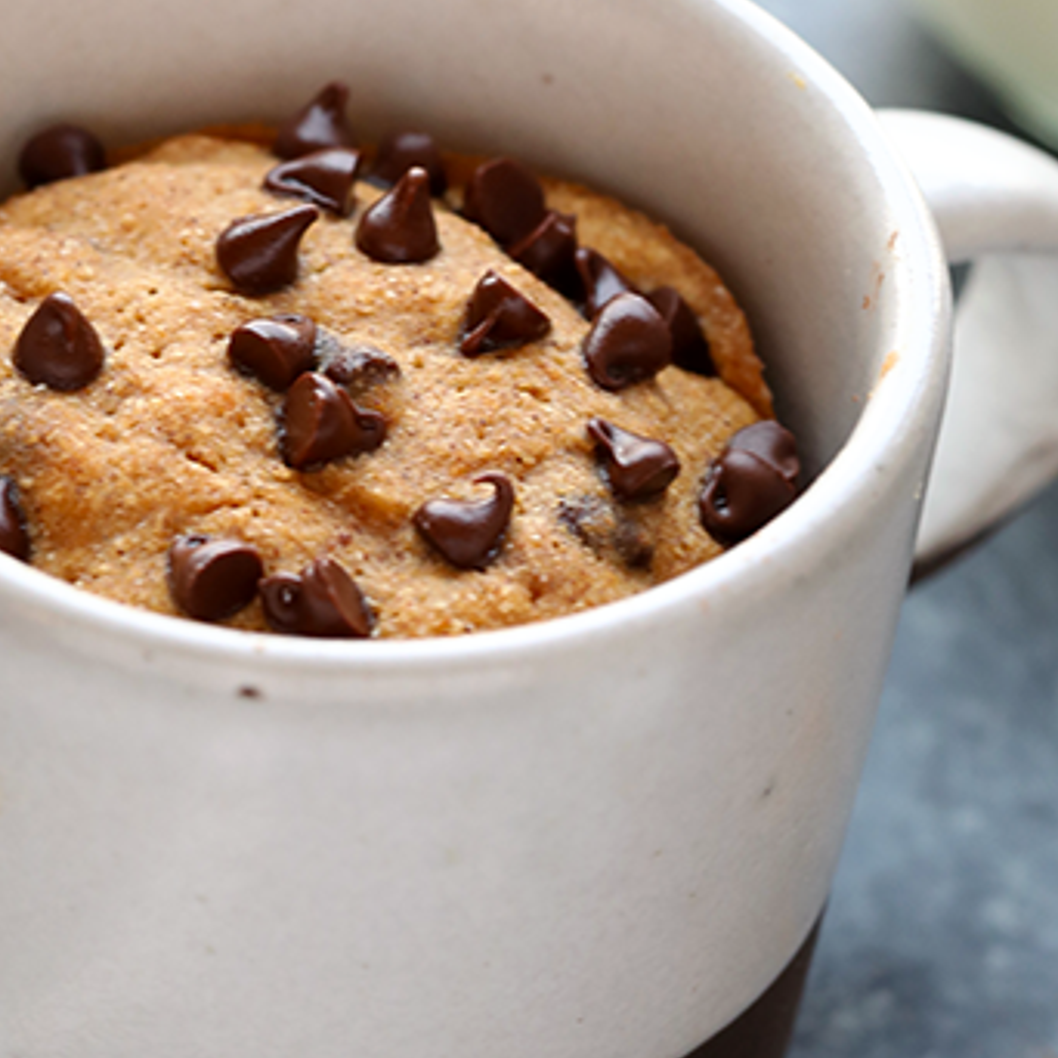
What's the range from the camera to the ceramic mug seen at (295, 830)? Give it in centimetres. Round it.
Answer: about 29 centimetres
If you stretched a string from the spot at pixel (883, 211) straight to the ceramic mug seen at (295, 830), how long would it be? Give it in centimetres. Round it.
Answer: about 6 centimetres
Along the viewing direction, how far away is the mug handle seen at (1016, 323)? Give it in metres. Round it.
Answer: about 0.36 metres
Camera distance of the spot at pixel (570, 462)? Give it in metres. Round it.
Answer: about 0.32 metres
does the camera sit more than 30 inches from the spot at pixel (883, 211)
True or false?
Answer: false
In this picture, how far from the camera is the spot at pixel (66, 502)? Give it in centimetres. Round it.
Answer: about 31 centimetres
